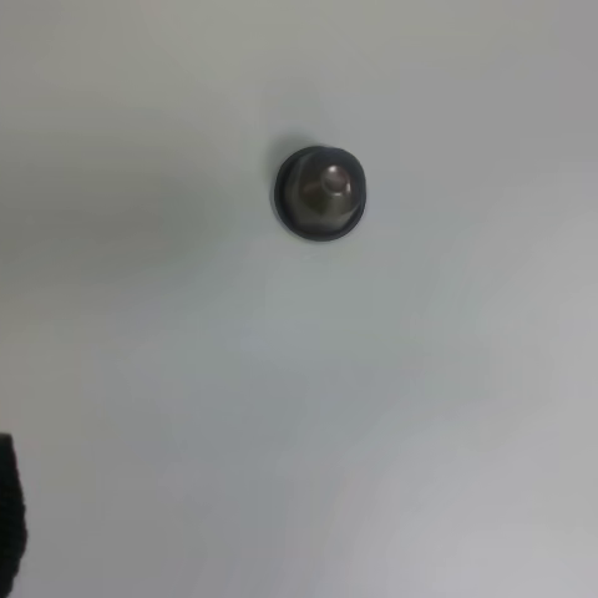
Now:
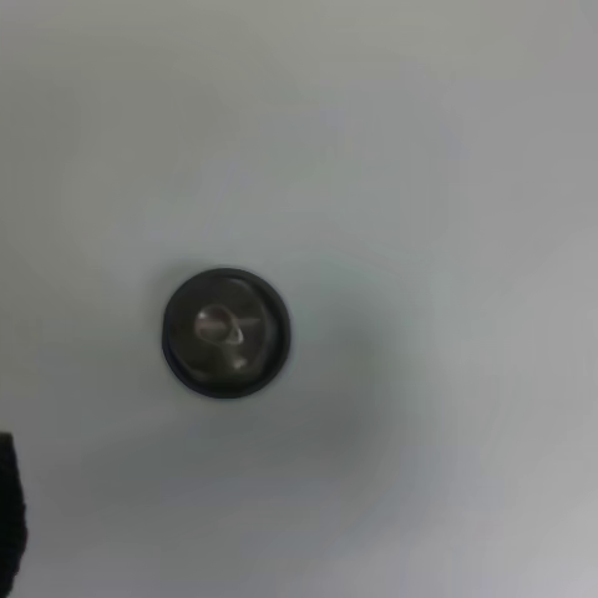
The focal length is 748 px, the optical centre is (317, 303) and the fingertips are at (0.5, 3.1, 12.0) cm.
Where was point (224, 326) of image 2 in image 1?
[343, 182]
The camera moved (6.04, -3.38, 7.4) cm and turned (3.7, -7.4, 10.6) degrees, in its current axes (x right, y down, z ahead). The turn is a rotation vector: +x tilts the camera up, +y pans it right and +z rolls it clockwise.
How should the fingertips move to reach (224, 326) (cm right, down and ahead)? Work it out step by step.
Match in image 1: (343, 182)
Lens distortion: small
With the camera's turn undone = (343, 182) rotated by (-3.7, 7.4, -10.6) degrees = (421, 218)
Shift in x = 421 - 224 = 197 px
Pixels from centre = 421 - 317 = 104 px
Depth = (focal length * move right - pixels from centre * move ahead) / shift = (748 * 6.04 - 104 * 7.4) / 197 = (4517.92 - 769.6) / 197 = 3748.32 / 197 = 19.0 cm
Right of the camera = (x - centre x) * depth / focal length = (224 - 317) * 19.0 / 748 = -2.4 cm
Down from the camera = (y - centre y) * depth / focal length = (326 - 303) * 19.0 / 748 = 0.6 cm
From the fingertips = (right, down, depth) - fingertips = (-2.4, 0.6, 19.0) - (0.5, 3.1, 12.0) = (-2.9, -2.5, 7.0) cm
Between the fingers? no
